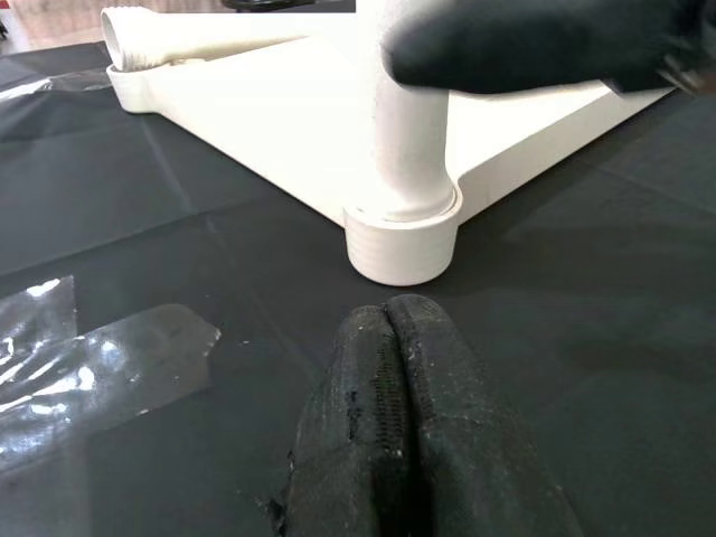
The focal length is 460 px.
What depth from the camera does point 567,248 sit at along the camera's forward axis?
0.234 metres

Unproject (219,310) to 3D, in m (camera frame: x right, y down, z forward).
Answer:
(-0.066, 0.017, 0.208)

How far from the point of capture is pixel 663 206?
26.3 cm

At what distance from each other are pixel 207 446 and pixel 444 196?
0.133 m

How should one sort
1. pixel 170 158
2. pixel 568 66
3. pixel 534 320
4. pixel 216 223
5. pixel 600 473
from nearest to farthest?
pixel 568 66 < pixel 600 473 < pixel 534 320 < pixel 216 223 < pixel 170 158

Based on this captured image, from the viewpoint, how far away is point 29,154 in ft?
1.121

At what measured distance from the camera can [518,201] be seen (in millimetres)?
266

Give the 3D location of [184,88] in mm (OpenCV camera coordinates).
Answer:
(-140, -142, 350)

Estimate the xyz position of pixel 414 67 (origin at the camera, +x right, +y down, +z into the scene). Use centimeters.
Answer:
(1.4, -5.7, 12.7)

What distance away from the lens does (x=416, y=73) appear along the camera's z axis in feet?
0.419

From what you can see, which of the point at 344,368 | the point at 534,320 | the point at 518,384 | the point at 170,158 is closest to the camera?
the point at 344,368

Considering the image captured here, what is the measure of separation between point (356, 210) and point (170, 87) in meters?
0.256

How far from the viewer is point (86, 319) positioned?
0.672ft

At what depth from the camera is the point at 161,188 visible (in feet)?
0.973

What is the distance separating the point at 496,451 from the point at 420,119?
5.22 inches

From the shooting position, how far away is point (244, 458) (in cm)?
15.4

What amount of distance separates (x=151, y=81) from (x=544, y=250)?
0.343 meters

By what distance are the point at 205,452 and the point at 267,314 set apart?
0.219 ft

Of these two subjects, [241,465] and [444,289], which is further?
[444,289]

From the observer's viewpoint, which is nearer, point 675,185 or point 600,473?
point 600,473

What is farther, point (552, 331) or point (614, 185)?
point (614, 185)

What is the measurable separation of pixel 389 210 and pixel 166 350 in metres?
0.110

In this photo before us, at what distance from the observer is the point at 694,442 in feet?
0.506
